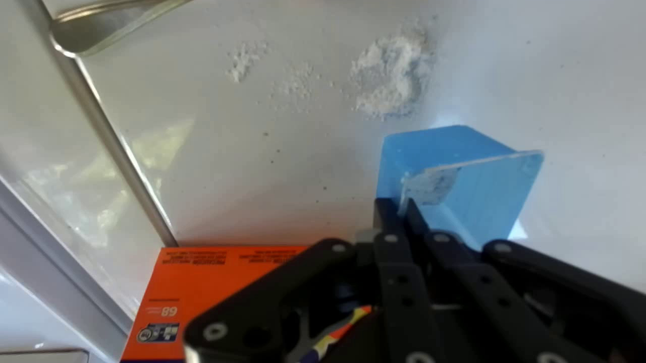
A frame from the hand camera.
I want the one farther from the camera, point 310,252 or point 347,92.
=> point 347,92
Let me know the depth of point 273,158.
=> approx. 234 mm
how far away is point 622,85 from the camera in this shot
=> approx. 201 mm
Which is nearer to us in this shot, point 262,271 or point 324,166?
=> point 324,166
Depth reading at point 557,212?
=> approx. 270 mm
